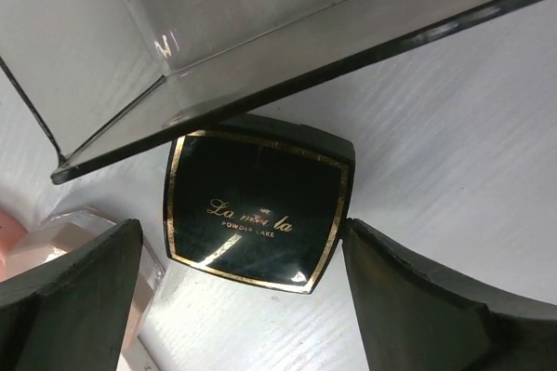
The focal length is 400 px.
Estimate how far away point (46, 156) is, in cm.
17.5
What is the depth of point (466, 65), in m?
0.128
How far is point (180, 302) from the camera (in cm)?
20.2
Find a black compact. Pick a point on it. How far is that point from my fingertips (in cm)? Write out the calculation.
Where the fingertips would meet: at (240, 226), depth: about 15.0 cm
Black compact: at (258, 183), depth: about 14.1 cm
Ahead = object depth - fingertip depth = 14.1 - 15.0 = -0.9 cm
Right of the fingertips: about 0.7 cm
Down from the fingertips: about -1.6 cm
Distance = sqrt(ahead^2 + right^2 + down^2) = sqrt((-0.9)^2 + 0.7^2 + (-1.6)^2) = 2.0 cm
